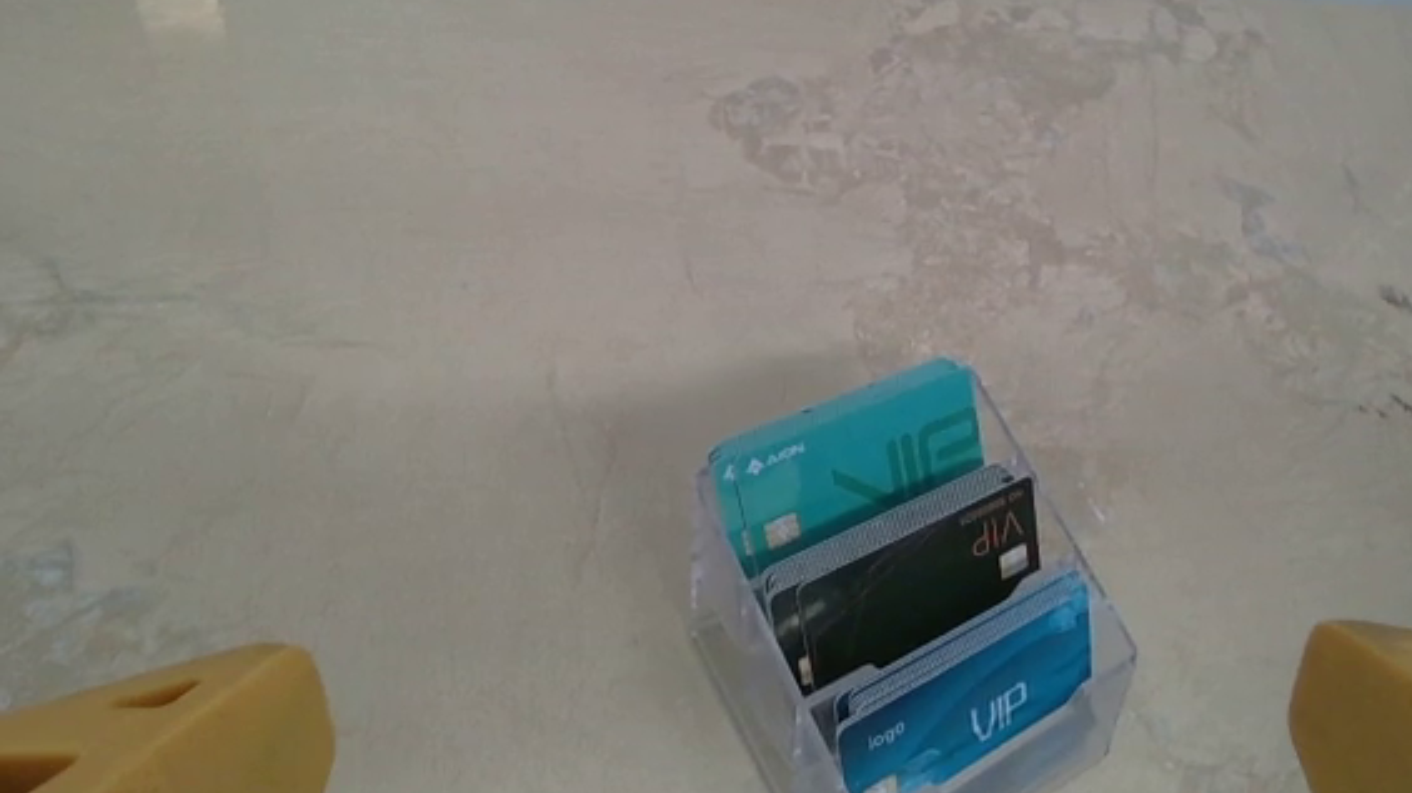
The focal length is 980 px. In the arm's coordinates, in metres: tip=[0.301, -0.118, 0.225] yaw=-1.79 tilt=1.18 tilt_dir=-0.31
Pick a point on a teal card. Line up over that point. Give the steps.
Teal card: pixel (852, 469)
Where the gripper would land: below the image
Offset right in the image: about 0.050 m
Offset up in the image: about 0.121 m
Image right, in the arm's axes = (cos(yaw), sin(yaw)) = (cos(-1.79), sin(-1.79)) = (-0.217, -0.976)
Image up, in the arm's axes = (-sin(yaw), cos(yaw)) = (0.976, -0.217)
Move = offset right * image right + offset up * image up = 0.050 * (-0.217, -0.976) + 0.121 * (0.976, -0.217) = (0.107, -0.075) m
Goal = tip + move = (0.301, -0.118) + (0.107, -0.075) = (0.408, -0.193) m
Length of the move = sqrt(0.107^2 + (-0.075)^2) = 0.131 m
Lined up before the move (within 0.02 m)? 0.131 >= 0.02, so no
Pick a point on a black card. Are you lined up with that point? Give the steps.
Black card: pixel (907, 576)
Where the gripper would land: below the image
Offset right in the image: about 0.068 m
Offset up in the image: about 0.092 m
Image right, in the arm's axes = (cos(yaw), sin(yaw)) = (cos(-1.79), sin(-1.79)) = (-0.217, -0.976)
Image up, in the arm's axes = (-sin(yaw), cos(yaw)) = (0.976, -0.217)
Move = offset right * image right + offset up * image up = 0.068 * (-0.217, -0.976) + 0.092 * (0.976, -0.217) = (0.075, -0.086) m
Goal = tip + move = (0.301, -0.118) + (0.075, -0.086) = (0.376, -0.204) m
Length of the move = sqrt(0.075^2 + (-0.086)^2) = 0.114 m
Lined up (within 0.02 m)? 0.114 >= 0.02, so no
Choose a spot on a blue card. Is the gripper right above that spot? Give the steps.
Blue card: pixel (977, 714)
Where the gripper would land: below the image
Offset right in the image: about 0.092 m
Offset up in the image: about 0.061 m
Image right, in the arm's axes = (cos(yaw), sin(yaw)) = (cos(-1.79), sin(-1.79)) = (-0.217, -0.976)
Image up, in the arm's axes = (-sin(yaw), cos(yaw)) = (0.976, -0.217)
Move = offset right * image right + offset up * image up = 0.092 * (-0.217, -0.976) + 0.061 * (0.976, -0.217) = (0.040, -0.103) m
Goal = tip + move = (0.301, -0.118) + (0.040, -0.103) = (0.341, -0.221) m
Length of the move = sqrt(0.040^2 + (-0.103)^2) = 0.110 m
Lined up (within 0.02 m)? 0.110 >= 0.02, so no
